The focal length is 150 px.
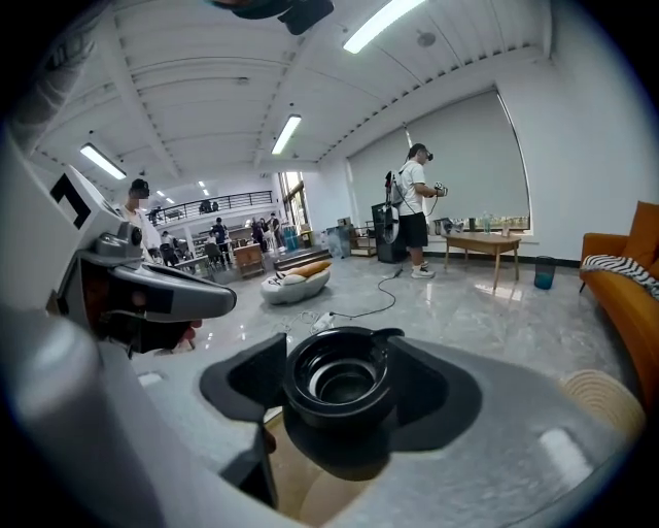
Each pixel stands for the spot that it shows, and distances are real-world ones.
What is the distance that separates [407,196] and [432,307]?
3.990 ft

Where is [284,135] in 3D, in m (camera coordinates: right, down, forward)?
(-0.838, -2.120, 2.204)

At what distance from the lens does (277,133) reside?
250.2 centimetres

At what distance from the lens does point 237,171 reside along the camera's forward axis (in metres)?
3.24

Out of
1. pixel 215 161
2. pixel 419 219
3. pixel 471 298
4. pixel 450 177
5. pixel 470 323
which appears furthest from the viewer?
pixel 215 161

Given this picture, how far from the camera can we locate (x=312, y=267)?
182.9cm

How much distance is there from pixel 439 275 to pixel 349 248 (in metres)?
2.42

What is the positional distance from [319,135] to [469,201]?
320.9 centimetres

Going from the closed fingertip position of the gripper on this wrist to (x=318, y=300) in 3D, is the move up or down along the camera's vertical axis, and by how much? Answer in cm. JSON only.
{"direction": "down", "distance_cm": 41.1}

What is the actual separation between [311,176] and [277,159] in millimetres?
1480

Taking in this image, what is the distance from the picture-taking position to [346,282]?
218.0 centimetres

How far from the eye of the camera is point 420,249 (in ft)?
5.77

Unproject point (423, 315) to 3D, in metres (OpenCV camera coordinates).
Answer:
(0.706, 0.434, 1.097)

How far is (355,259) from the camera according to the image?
3459mm

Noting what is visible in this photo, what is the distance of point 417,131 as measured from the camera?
84.90 inches

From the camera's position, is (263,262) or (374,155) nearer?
(374,155)

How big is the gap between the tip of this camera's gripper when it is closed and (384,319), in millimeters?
1217

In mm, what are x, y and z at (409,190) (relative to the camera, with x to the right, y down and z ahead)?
(852, -785, 1588)

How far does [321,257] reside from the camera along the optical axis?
4.19 m

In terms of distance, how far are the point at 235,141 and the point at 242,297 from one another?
9.727ft

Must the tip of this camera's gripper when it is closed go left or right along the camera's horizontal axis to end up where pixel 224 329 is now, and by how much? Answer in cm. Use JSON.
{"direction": "left", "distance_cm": 112.7}

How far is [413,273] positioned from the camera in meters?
1.84

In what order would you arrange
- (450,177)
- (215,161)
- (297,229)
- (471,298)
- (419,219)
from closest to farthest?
(471,298) < (419,219) < (450,177) < (215,161) < (297,229)

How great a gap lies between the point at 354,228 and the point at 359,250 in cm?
63.5

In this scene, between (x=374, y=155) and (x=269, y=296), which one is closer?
(x=269, y=296)

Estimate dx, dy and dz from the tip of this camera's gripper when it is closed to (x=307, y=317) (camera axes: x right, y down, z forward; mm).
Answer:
(-243, 489, 1316)

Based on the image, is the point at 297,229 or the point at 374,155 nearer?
the point at 374,155
